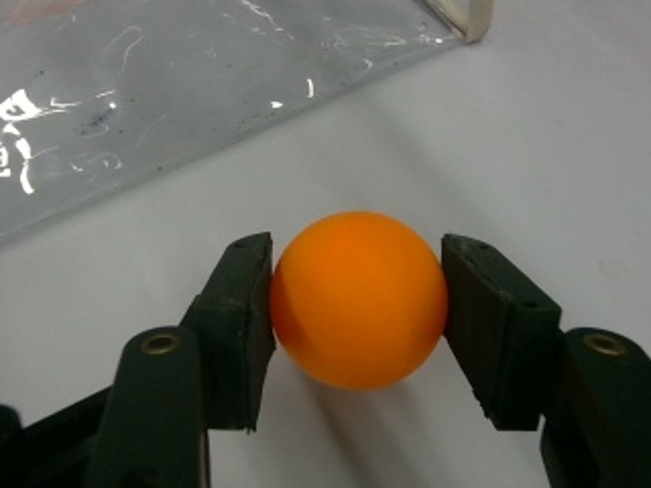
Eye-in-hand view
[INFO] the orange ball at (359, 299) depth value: 0.08 meters
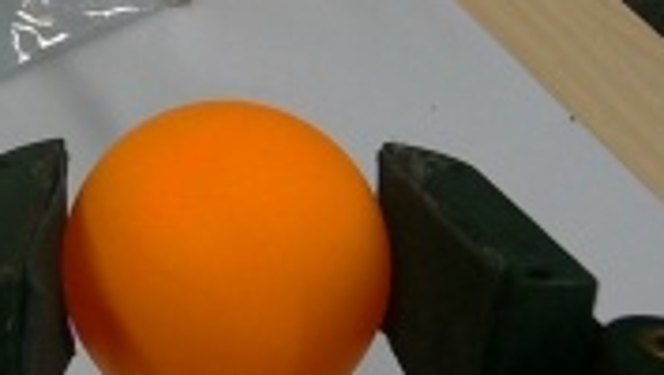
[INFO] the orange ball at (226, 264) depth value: 0.08 meters
